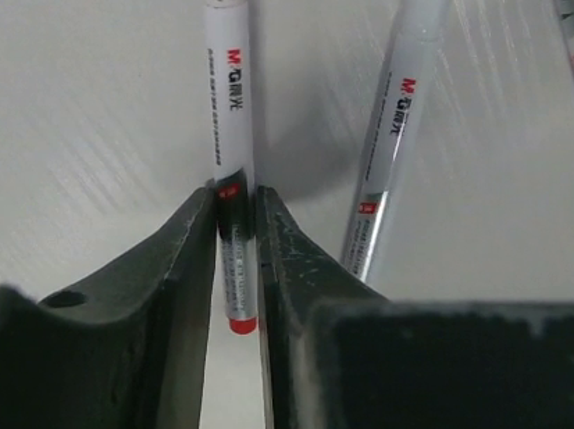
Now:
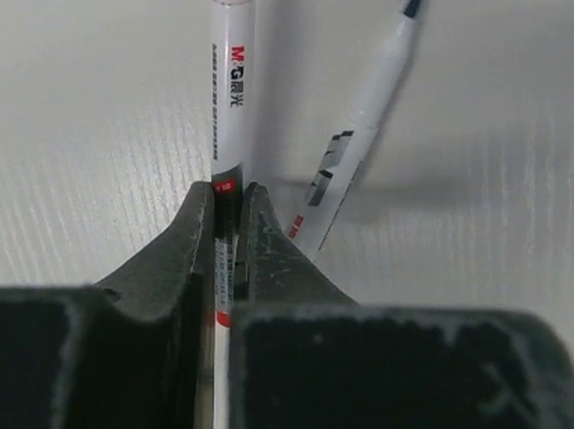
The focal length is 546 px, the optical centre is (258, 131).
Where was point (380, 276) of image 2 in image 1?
[159, 158]
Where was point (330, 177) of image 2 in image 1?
moved
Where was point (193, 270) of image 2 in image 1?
on the gripper
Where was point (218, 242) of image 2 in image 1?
moved
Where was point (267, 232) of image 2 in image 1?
on the gripper
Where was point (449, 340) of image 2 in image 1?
on the gripper
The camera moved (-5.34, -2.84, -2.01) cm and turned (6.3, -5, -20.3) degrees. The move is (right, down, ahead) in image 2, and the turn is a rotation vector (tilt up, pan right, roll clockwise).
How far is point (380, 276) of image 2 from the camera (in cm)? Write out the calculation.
In image 1: (159, 158)
Lens distortion: small
With the camera's turn undone = (159, 158) rotated by (-6.3, 5, 20.3) degrees = (192, 189)
Shift in x = 192 − 380 = -188 px
Pixels from centre = 192 − 258 = -66 px
Depth = (focal length × move right − pixels from centre × move ahead) / shift = (546 × (-5.34) − (-66) × (-2.01)) / (-188) = (-2915.64 − 132.66) / (-188) = -3048.3 / (-188) = 16.2 cm
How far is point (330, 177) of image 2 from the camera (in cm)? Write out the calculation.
In image 1: it moved, so can't triangulate
Estimated depth ≈ 15.3 cm
